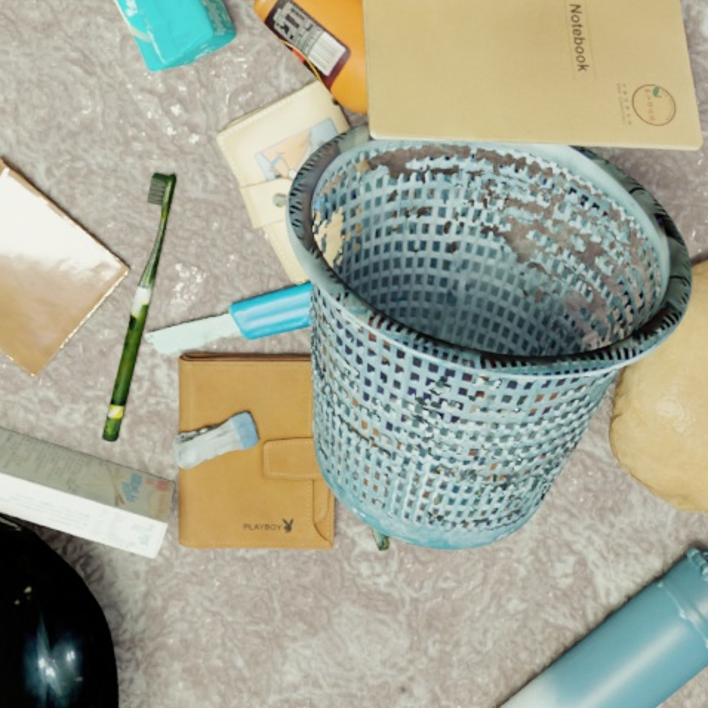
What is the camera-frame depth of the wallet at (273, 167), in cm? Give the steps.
Edges: (228, 123), (305, 281)
Physical size across the line of sight ≈ 11.5 cm
Size in the image = sqrt((305 - 228)^2 + (281 - 123)^2) = 176 px
Focal length ≈ 1360 px
Distance from the camera = focal length * physical size / size in the image = 1360 * 11.5 / 176 = 88.9 cm
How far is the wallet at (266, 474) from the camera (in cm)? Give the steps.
Edges: (255, 353), (255, 548)
Physical size across the line of sight ≈ 13.0 cm
Size in the image = 548 - 353 = 195 px
Distance from the camera = focal length * physical size / size in the image = 1360 * 13.0 / 195 = 90.7 cm
